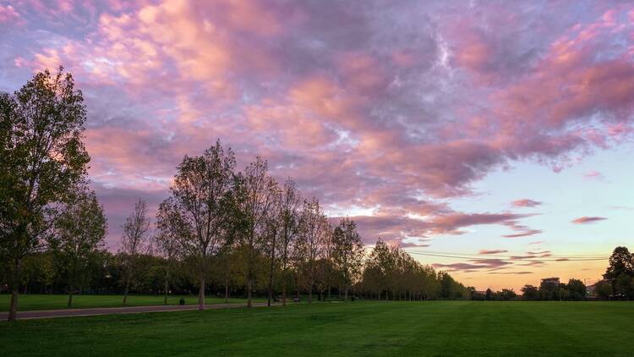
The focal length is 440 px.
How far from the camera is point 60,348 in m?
17.8

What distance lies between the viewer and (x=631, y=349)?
18266mm

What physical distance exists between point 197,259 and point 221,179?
963 cm

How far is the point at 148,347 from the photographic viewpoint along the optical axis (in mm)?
18359

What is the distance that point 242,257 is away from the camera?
6241cm

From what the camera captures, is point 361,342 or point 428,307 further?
point 428,307

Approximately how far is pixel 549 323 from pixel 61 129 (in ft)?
126

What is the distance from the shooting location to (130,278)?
72.3m

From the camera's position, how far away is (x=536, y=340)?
21906 mm

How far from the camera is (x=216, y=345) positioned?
19219 millimetres

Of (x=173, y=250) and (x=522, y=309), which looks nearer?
(x=522, y=309)

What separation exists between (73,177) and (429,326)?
26976 mm

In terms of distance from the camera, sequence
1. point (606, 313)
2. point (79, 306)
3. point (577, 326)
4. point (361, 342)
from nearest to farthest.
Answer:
point (361, 342), point (577, 326), point (606, 313), point (79, 306)

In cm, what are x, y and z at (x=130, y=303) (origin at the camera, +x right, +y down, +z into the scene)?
(-2895, 1936, 6794)

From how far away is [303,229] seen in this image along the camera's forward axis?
67.9 m

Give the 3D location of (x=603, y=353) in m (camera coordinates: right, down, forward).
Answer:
(11.46, 6.99, 17.52)

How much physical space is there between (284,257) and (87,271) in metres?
27.2

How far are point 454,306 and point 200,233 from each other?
38481 millimetres

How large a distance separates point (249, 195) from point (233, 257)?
54.2 feet

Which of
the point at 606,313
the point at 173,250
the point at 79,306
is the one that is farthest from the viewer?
the point at 173,250

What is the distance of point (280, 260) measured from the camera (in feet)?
217

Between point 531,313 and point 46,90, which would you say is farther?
point 531,313

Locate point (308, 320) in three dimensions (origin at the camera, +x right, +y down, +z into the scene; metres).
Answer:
(-0.64, 11.20, 34.59)
